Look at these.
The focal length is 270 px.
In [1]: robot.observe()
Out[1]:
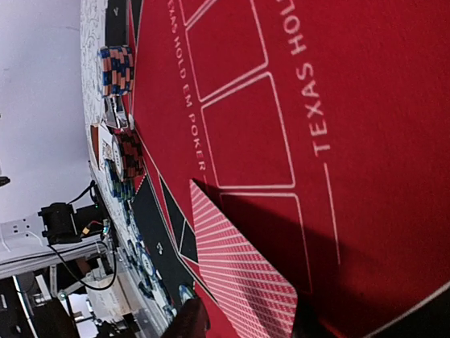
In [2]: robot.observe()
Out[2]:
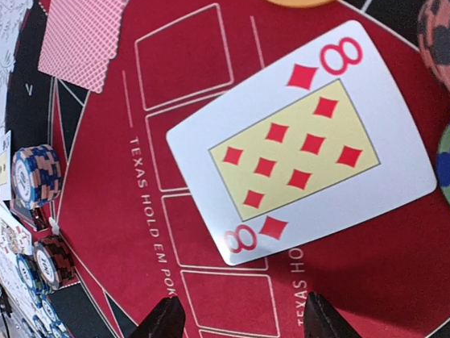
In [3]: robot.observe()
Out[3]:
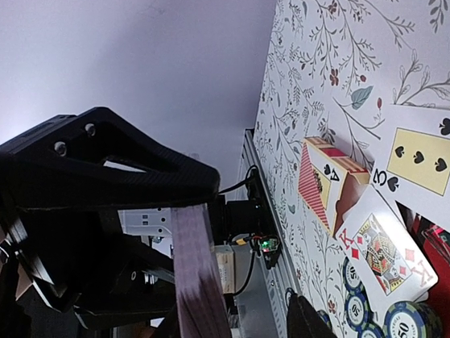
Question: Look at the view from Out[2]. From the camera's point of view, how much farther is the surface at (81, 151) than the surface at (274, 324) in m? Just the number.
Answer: 0.039

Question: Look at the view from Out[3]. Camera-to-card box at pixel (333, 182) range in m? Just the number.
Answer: 0.216

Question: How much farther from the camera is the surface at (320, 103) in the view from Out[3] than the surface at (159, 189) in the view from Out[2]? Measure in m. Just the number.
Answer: 0.158

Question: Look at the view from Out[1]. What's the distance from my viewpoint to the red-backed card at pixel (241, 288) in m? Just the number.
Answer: 0.107

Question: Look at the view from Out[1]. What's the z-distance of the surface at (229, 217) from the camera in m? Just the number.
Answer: 0.115

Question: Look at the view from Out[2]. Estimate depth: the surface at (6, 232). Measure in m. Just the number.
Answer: 0.231

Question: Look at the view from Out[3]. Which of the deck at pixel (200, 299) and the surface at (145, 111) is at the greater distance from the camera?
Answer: surface at (145, 111)

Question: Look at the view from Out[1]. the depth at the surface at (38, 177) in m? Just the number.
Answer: 0.665

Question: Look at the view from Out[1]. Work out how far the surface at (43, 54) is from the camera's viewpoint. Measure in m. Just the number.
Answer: 0.546

